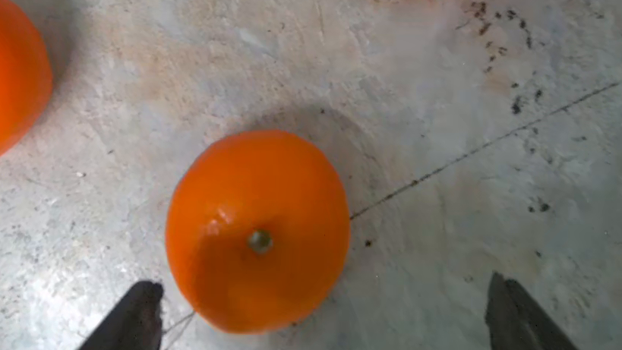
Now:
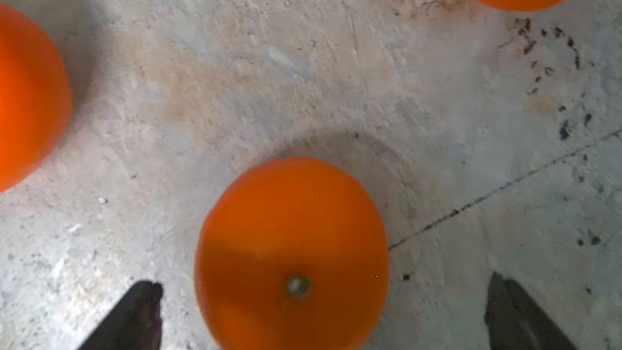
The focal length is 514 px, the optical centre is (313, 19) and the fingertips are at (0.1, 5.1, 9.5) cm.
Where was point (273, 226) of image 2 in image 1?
[239, 190]
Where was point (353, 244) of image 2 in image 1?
[315, 206]
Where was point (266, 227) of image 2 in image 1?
[232, 191]
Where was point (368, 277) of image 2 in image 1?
[329, 237]
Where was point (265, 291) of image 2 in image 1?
[231, 249]
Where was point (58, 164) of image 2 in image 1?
[38, 140]
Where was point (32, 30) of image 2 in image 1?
[14, 11]
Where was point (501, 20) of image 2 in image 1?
[458, 4]
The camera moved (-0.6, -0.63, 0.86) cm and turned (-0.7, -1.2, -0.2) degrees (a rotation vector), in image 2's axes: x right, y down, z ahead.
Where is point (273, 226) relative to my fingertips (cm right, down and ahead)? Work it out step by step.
Match in image 1: (239, 190)
Lens distortion: small
With the camera's turn undone = (239, 190) rotated by (0.7, 1.2, 0.2) degrees = (250, 182)
Disparity in y = 182 − 226 = -44 px
Pixels from centre = 182 − 19 = 163 px
Depth = (focal length × move down − pixels from centre × move ahead) ÷ disparity = (514 × (-0.63) − 163 × 0.86) ÷ (-44) = (-323.82 − 140.18) ÷ (-44) = -464 ÷ (-44) = 10.5 cm
Right of the camera ≈ -0.8 cm
Down from the camera ≈ 4.0 cm
From the fingertips = (right, down, depth) − fingertips = (-0.8, 4.0, 10.5) − (0.1, 5.1, 9.5) = (-0.9, -1.1, 1.0) cm
Would the fingertips close on that exact spot? maybe
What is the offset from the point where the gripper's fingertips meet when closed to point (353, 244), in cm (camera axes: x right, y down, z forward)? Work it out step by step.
Match in image 1: (315, 206)
Lens distortion: small
With the camera's turn undone = (315, 206) rotated by (0.7, 1.2, 0.2) degrees = (325, 199)
Disparity in y = 199 − 244 = -45 px
Pixels from centre = 199 − 19 = 180 px
Depth = (focal length × move down − pixels from centre × move ahead) ÷ disparity = (514 × (-0.63) − 180 × 0.86) ÷ (-45) = (-323.82 − 154.8) ÷ (-45) = -478.62 ÷ (-45) = 10.6 cm
Right of the camera ≈ 0.8 cm
Down from the camera ≈ 4.3 cm
From the fingertips = (right, down, depth) − fingertips = (0.8, 4.3, 10.6) − (0.1, 5.1, 9.5) = (0.7, -0.8, 1.1) cm
Would the fingertips close on that exact spot? maybe
